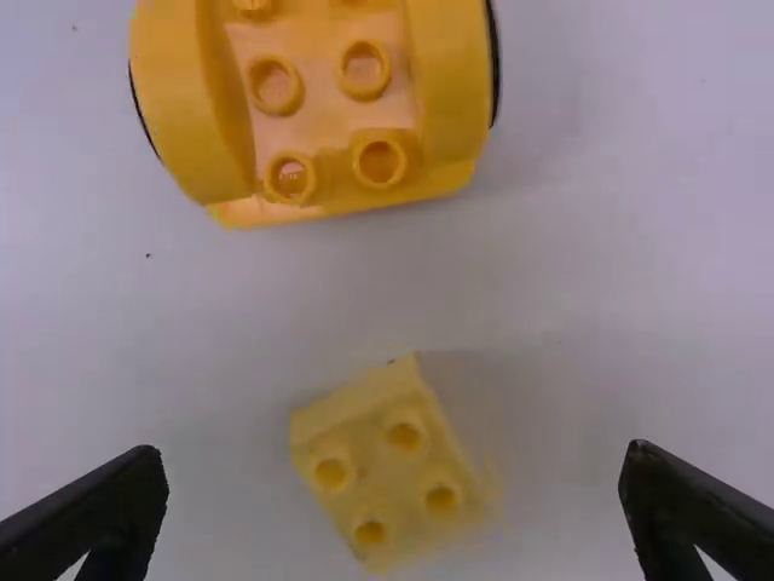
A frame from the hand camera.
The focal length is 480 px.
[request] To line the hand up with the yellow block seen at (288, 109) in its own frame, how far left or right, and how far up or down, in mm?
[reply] left by 18; up by 66
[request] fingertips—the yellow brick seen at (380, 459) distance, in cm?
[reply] 0.5
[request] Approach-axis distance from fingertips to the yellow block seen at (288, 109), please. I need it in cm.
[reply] 1.7
